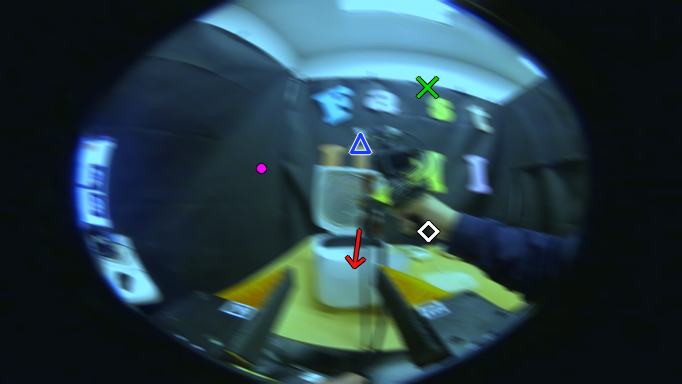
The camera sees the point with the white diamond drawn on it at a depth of 28.5 cm.
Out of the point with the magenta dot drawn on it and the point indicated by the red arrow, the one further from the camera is the point with the magenta dot drawn on it.
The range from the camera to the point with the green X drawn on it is 93.9 cm.
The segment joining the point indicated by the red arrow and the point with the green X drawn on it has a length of 143.3 cm.
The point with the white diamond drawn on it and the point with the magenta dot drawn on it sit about 86.0 cm from each other.
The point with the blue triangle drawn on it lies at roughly 98.4 cm from the camera.
